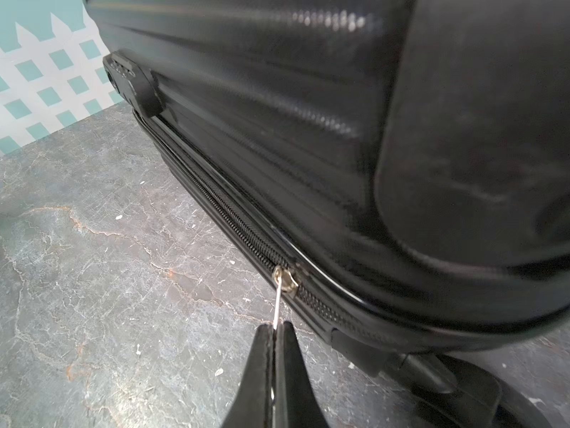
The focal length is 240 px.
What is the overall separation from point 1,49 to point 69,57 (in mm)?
101

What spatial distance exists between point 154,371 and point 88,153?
39.3cm

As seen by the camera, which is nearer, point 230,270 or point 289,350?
point 289,350

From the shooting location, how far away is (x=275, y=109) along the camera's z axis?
0.196 feet

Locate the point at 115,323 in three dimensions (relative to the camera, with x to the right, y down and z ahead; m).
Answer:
(-0.160, 0.097, 0.221)

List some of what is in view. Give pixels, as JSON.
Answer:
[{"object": "zipper track", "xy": [219, 207]}, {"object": "zipper slider", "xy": [285, 277]}]

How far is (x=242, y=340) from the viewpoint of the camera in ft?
0.669

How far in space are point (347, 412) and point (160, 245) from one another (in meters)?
0.232

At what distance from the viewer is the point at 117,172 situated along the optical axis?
1.199ft

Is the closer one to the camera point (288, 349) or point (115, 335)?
point (288, 349)

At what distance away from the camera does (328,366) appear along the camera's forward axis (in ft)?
0.614

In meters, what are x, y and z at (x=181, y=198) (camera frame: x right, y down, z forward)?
(-0.140, -0.020, 0.316)

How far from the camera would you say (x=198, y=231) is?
0.279 m

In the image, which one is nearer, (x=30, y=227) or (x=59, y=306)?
(x=59, y=306)

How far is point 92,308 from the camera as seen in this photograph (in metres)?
0.232

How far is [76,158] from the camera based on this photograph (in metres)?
0.403

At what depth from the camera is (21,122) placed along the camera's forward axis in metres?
0.489

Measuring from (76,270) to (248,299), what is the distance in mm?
205
